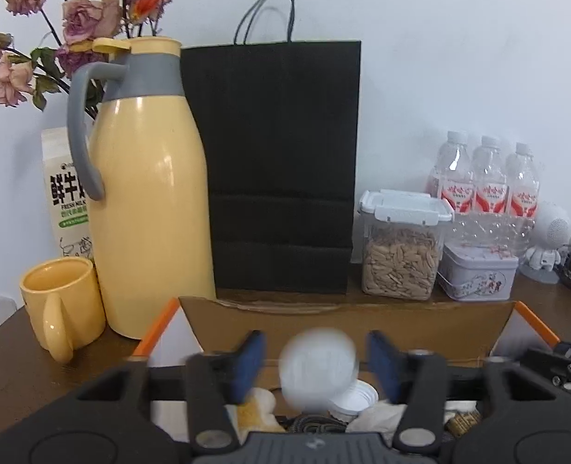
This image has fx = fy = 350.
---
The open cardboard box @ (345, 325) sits 0.30 metres from the camera.
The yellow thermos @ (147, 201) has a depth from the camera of 0.31 metres.
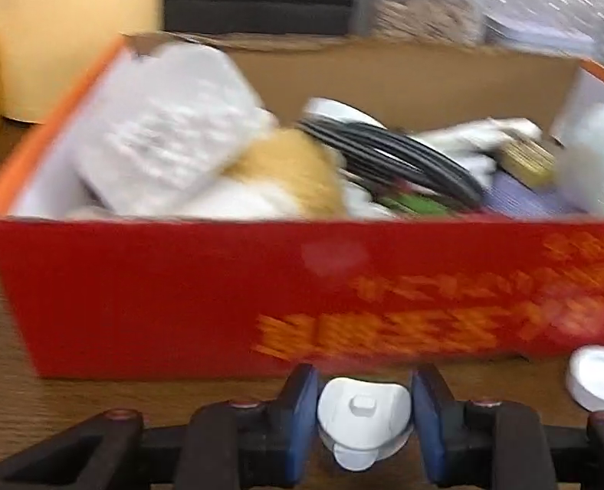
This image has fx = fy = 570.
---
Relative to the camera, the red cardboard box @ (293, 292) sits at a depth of 0.18 metres.
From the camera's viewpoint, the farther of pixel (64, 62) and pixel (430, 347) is pixel (64, 62).
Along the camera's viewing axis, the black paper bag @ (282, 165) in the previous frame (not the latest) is 0.43 metres out.
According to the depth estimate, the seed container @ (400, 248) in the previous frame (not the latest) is 0.42 metres from the camera.
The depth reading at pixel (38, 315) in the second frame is 0.18 metres.
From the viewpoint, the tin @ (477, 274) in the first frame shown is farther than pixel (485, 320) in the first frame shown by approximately 0.13 metres.
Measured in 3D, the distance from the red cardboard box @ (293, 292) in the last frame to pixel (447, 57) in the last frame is 0.25 metres.
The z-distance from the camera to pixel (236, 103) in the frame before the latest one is 0.42 metres.
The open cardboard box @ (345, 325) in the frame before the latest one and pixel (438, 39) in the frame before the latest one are 0.46 metres apart.
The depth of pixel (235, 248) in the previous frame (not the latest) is 0.46 metres.
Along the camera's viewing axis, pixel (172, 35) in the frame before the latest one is 0.49 metres out.
